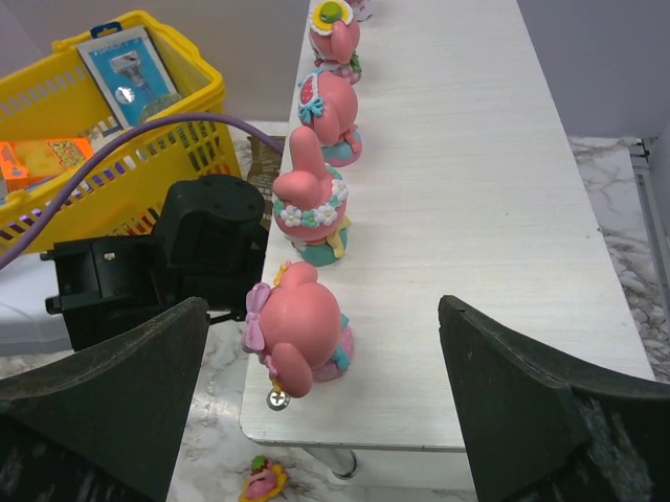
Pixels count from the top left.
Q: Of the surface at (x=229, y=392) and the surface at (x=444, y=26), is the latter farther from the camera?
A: no
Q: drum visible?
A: no
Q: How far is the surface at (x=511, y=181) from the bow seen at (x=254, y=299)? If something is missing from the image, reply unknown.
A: approx. 0.18m
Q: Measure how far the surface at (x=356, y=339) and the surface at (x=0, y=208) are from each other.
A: approx. 0.48m
